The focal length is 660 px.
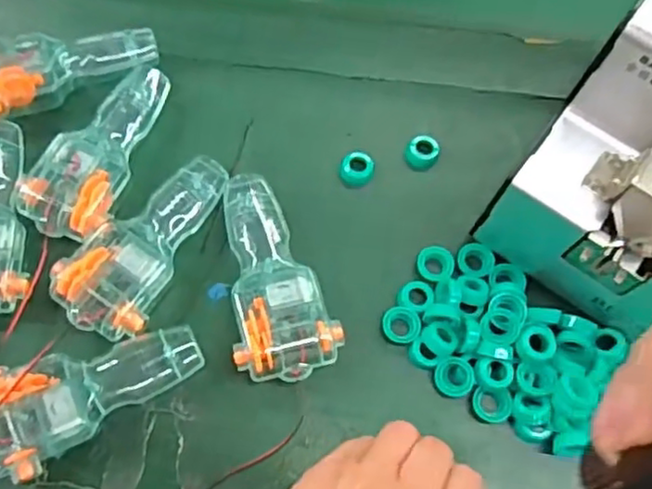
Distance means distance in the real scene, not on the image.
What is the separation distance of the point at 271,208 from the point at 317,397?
4.70 inches

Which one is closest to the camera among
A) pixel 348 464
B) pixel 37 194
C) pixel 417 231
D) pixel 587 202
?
pixel 348 464

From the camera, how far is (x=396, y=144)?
1.473 ft

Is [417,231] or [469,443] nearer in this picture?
[469,443]

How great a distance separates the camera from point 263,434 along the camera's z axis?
1.206 ft

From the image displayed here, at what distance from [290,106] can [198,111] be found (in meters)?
0.063

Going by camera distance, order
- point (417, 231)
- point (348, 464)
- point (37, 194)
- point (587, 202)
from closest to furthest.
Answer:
point (348, 464)
point (587, 202)
point (37, 194)
point (417, 231)

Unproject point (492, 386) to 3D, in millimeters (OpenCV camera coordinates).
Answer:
(94, 81, 378)

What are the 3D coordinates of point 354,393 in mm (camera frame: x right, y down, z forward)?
(16, 87, 382)

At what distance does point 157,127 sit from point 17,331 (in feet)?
0.522

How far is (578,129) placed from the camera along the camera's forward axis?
0.363 metres

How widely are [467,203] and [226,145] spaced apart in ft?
0.527

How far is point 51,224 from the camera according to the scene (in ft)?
1.261

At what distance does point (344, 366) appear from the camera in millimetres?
388

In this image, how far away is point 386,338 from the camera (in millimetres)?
393

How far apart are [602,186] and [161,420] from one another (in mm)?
266

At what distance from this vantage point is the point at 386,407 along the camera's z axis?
38.0 centimetres

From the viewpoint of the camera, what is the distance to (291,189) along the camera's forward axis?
432 mm

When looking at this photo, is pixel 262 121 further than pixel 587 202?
Yes

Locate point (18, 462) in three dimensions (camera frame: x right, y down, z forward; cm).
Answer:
(-15.9, 11.3, 32.1)

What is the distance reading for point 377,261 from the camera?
1.367 ft

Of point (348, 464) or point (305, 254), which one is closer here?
point (348, 464)

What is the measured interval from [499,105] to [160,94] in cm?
22.7
